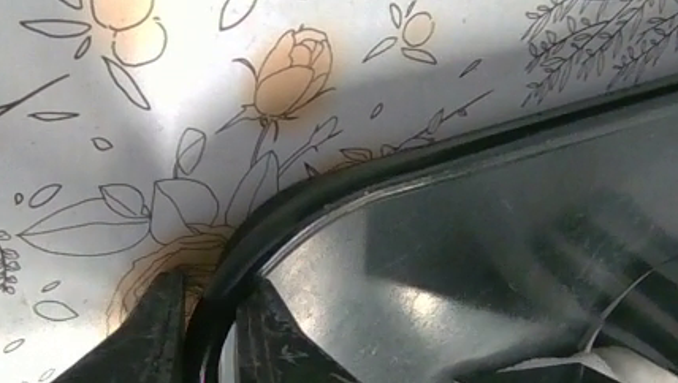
Prompt: Pick the nearer of the surface at (x=54, y=0) and the surface at (x=114, y=236).
Response: the surface at (x=54, y=0)

Prompt: Compare the surface at (x=471, y=249) with the surface at (x=87, y=40): which one is closer to the camera?
Response: the surface at (x=87, y=40)

Prompt: distance camera the surface at (x=60, y=124)
Response: 112 mm

